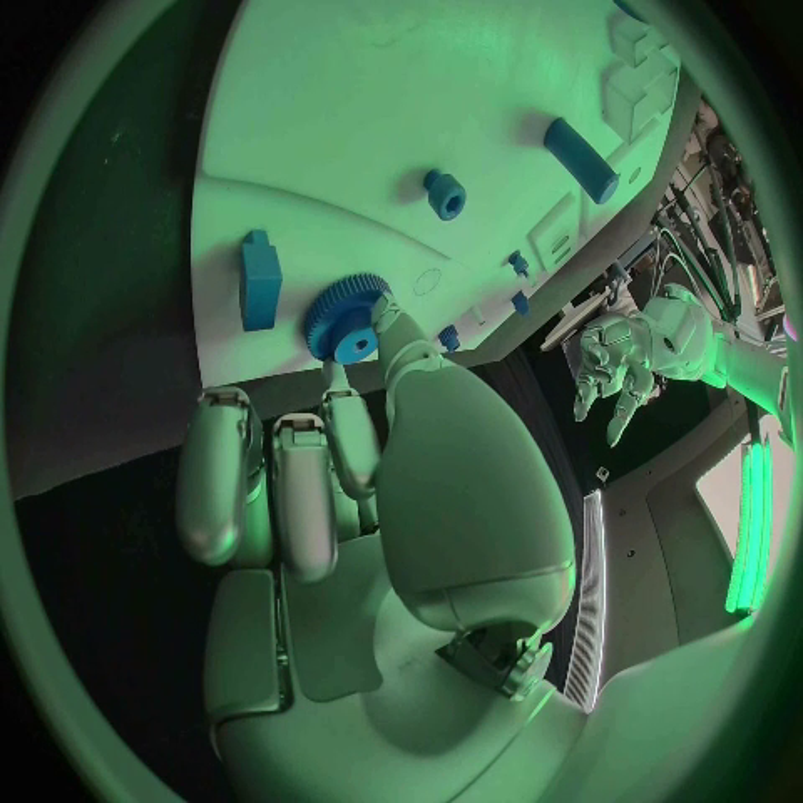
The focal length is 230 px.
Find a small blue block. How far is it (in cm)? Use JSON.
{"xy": [260, 276], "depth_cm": 5.8}
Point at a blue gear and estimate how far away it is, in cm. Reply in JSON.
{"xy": [338, 327], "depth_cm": 12.0}
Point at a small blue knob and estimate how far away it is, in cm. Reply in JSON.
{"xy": [447, 196], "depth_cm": 6.5}
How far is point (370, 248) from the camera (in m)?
0.105
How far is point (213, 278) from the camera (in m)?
0.070
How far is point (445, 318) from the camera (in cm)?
22.4
